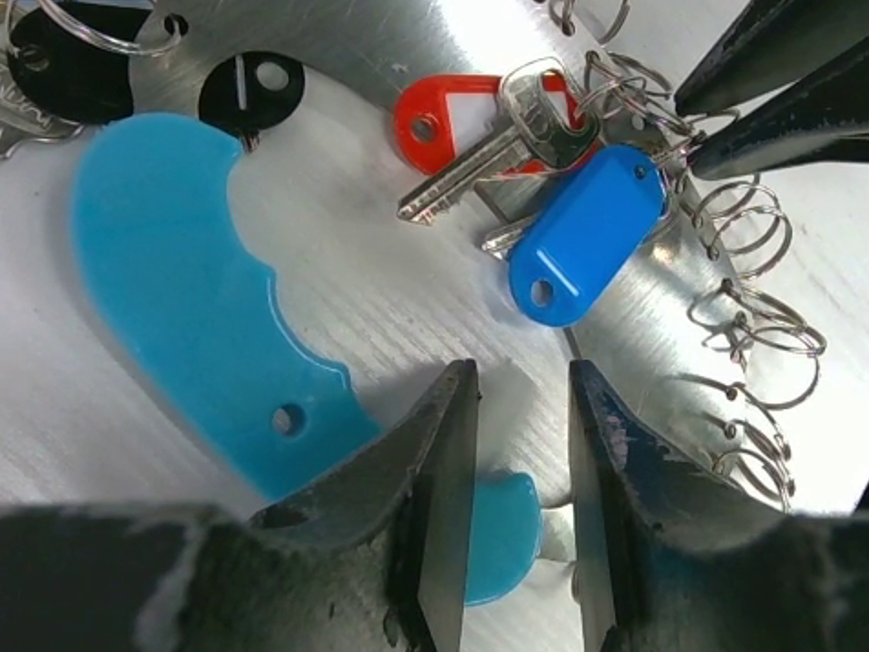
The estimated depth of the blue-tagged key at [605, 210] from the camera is 16.0 cm.
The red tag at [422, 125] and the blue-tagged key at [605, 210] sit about 4.4 cm from each other.
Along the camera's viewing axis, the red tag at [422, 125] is 15.1 cm out.
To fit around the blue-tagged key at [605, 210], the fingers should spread 2.1 cm.
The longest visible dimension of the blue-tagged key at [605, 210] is 4.7 cm.
